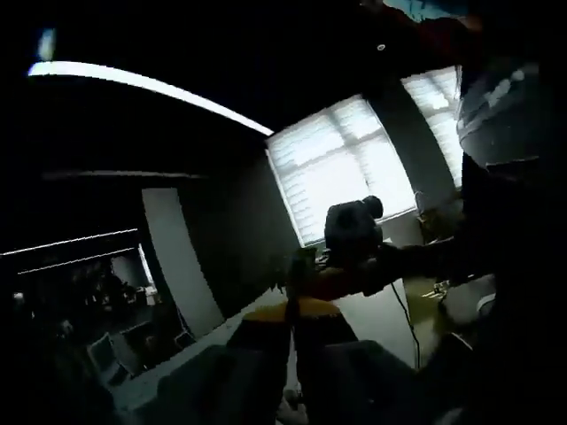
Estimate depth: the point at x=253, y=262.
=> 3.1 m
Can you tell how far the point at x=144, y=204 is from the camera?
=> 2.3 m
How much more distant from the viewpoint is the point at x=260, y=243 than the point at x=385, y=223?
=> 0.8 m
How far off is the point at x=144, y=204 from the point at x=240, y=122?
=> 1.9 m
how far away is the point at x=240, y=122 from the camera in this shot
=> 1.9 m
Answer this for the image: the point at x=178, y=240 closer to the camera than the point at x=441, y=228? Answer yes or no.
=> no
